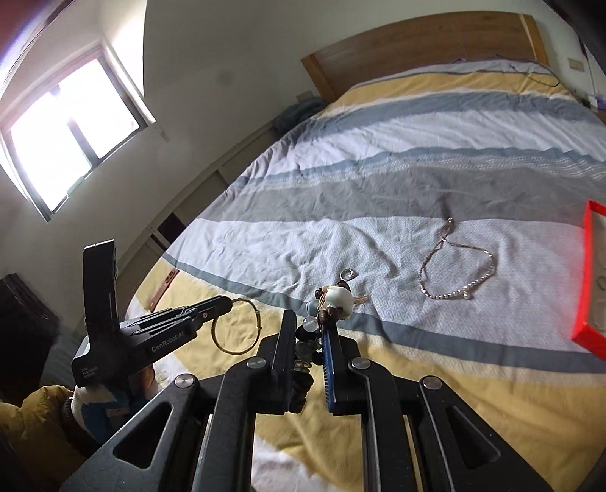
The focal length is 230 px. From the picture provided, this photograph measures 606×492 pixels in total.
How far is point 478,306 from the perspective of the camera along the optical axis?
0.666 ft

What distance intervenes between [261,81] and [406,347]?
7.424 ft

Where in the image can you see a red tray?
(585, 273)

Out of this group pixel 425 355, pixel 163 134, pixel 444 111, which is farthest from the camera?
pixel 163 134

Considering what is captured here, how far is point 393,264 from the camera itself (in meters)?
0.300

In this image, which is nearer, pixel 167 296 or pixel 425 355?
pixel 425 355

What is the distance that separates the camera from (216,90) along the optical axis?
4.401ft

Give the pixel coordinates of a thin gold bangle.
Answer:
(237, 326)

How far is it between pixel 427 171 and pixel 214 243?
562 mm

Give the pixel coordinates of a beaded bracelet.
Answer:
(333, 303)

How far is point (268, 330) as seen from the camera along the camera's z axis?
32.5cm

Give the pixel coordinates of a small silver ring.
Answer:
[347,273]

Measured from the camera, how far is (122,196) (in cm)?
101.3

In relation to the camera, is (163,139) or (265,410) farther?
(163,139)

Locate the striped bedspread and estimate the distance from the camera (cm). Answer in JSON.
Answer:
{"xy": [379, 182], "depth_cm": 45.0}

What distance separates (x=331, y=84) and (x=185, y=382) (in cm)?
199.8

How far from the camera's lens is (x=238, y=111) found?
153.1cm

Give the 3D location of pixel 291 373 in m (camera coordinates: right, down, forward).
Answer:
(-0.006, 0.041, 0.076)

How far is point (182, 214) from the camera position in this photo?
1.358 metres

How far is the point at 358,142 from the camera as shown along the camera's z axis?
26.45 inches

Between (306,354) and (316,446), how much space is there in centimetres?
16.1

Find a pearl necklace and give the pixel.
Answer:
(456,265)

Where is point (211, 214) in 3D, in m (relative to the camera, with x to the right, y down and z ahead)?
(-0.357, -0.162, 0.801)
